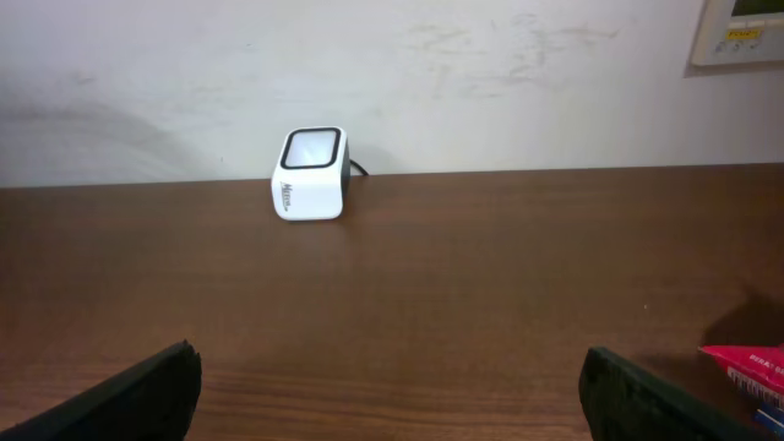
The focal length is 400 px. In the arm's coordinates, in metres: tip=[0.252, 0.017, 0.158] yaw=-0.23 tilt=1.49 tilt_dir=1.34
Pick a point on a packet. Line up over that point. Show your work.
Packet: at (747, 363)
Going straight down, the gripper lands: below the image
Offset right in the image ≈ 0.196 m
Offset up in the image ≈ 0.092 m
Image right, in the arm's axes = (cos(yaw), sin(yaw)) = (cos(-0.23), sin(-0.23)) = (0.974, -0.228)
Image up, in the arm's axes = (-sin(yaw), cos(yaw)) = (0.228, 0.974)
Move = offset right × image right + offset up × image up = 0.196 × (0.974, -0.228) + 0.092 × (0.228, 0.974) = (0.212, 0.045) m
Goal = tip + move = (0.252, 0.017) + (0.212, 0.045) = (0.464, 0.062) m
Distance to move = √(0.212² + 0.045²) = 0.217 m
Already lined up (within 0.02 m)? 0.217 ≥ 0.02, so no
